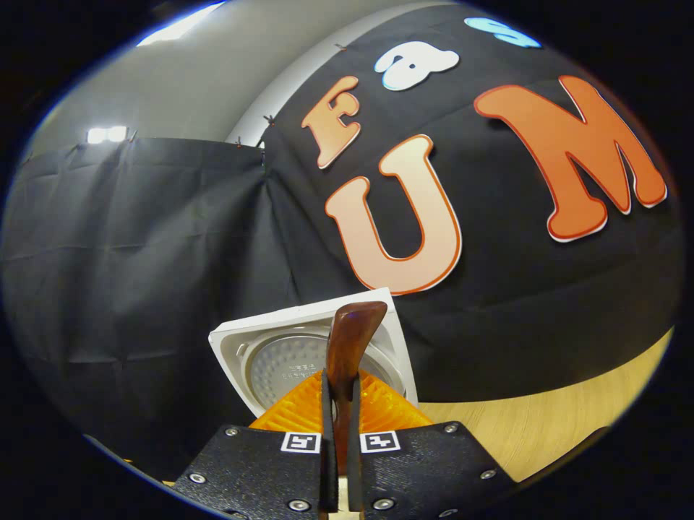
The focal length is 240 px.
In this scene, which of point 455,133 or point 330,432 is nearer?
point 330,432

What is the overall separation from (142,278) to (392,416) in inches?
33.70

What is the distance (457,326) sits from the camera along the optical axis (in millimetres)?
337

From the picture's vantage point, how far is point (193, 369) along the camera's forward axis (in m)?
0.532

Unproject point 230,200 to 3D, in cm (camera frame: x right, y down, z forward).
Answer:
(-49.1, -29.3, 87.4)

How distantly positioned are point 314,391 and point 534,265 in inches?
14.75

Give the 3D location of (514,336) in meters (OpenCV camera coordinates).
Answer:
(0.276, 0.139, 0.287)

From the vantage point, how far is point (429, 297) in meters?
0.362

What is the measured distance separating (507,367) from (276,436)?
1.298 feet

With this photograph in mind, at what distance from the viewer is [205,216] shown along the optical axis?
0.773 meters

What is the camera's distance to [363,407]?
0.298ft

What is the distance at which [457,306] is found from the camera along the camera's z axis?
341 millimetres

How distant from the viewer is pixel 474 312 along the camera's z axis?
32.8cm

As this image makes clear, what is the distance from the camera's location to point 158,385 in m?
0.417

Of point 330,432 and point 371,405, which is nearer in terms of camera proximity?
point 330,432

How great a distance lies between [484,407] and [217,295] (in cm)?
86.2

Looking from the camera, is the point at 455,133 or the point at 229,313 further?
the point at 229,313

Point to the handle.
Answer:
[349, 347]
